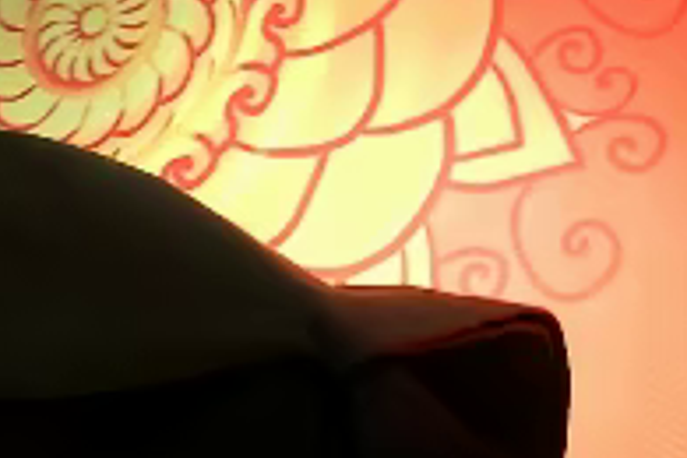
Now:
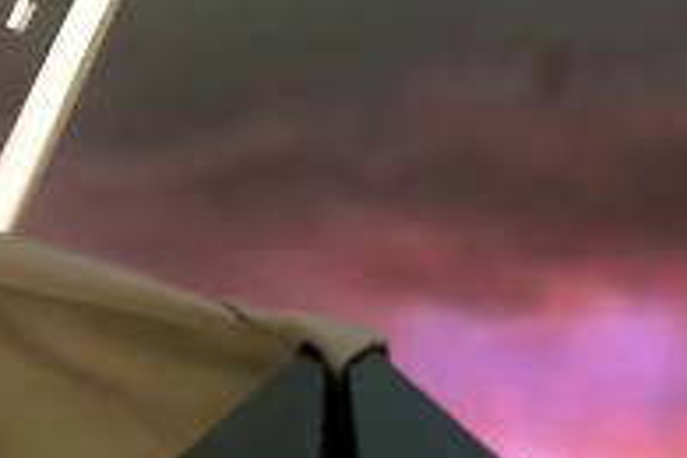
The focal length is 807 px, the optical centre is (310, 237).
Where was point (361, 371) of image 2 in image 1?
on the gripper
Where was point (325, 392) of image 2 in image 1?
on the gripper
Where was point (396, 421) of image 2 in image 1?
on the gripper
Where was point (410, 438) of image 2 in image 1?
on the gripper
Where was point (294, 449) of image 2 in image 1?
on the gripper
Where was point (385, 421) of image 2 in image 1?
on the gripper
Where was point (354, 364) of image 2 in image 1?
on the gripper
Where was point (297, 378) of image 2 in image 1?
on the gripper
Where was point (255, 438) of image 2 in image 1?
on the gripper
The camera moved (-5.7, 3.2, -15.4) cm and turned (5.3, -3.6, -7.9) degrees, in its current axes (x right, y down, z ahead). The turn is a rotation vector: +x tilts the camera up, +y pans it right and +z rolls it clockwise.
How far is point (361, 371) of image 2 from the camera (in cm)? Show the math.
Same point in image 1: it moves with the camera, so can't triangulate
Estimated depth ≈ 14.2 cm
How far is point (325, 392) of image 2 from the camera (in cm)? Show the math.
Same point in image 1: it moves with the camera, so can't triangulate
Estimated depth ≈ 13.6 cm
